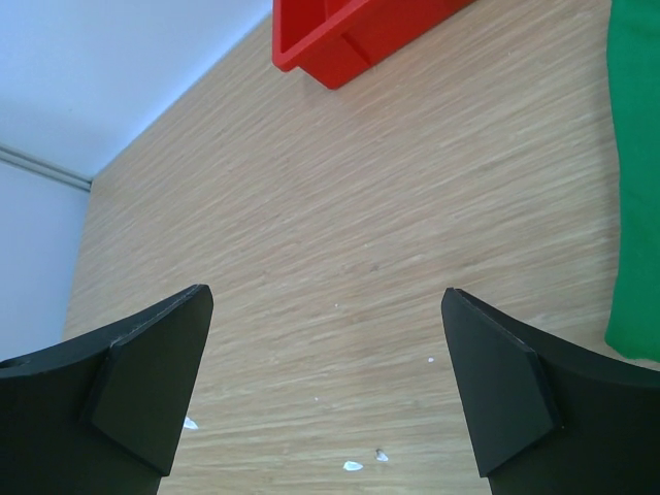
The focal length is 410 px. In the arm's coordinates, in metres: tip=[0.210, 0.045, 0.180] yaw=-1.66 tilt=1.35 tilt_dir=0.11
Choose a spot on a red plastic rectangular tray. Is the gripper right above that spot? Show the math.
Red plastic rectangular tray: at (331, 38)
Spot straight below the gripper: (491, 350)
Offset right in the picture ≈ -0.076 m
Offset up in the picture ≈ 0.277 m
Picture right, in the arm's axes = (cos(yaw), sin(yaw)) = (cos(-1.66), sin(-1.66)) = (-0.089, -0.996)
Picture up, in the arm's axes = (-sin(yaw), cos(yaw)) = (0.996, -0.089)
Move = offset right × picture right + offset up × picture up = -0.076 × (-0.089, -0.996) + 0.277 × (0.996, -0.089) = (0.283, 0.051) m
Target = tip + move = (0.210, 0.045) + (0.283, 0.051) = (0.493, 0.096) m
Length of the move = √(0.283² + 0.051²) = 0.288 m
Lined up (within 0.02 m)? 0.288 ≥ 0.02, so no
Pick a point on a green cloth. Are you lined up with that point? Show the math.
Green cloth: at (633, 40)
Spot straight below the gripper: (491, 350)
Offset right in the picture ≈ 0.119 m
Offset up in the picture ≈ 0.145 m
Picture right, in the arm's axes = (cos(yaw), sin(yaw)) = (cos(-1.66), sin(-1.66)) = (-0.089, -0.996)
Picture up, in the arm's axes = (-sin(yaw), cos(yaw)) = (0.996, -0.089)
Move = offset right × picture right + offset up × picture up = 0.119 × (-0.089, -0.996) + 0.145 × (0.996, -0.089) = (0.134, -0.131) m
Target = tip + move = (0.210, 0.045) + (0.134, -0.131) = (0.344, -0.086) m
Length of the move = √(0.134² + (-0.131)²) = 0.187 m
Lined up (within 0.02 m)? 0.187 ≥ 0.02, so no
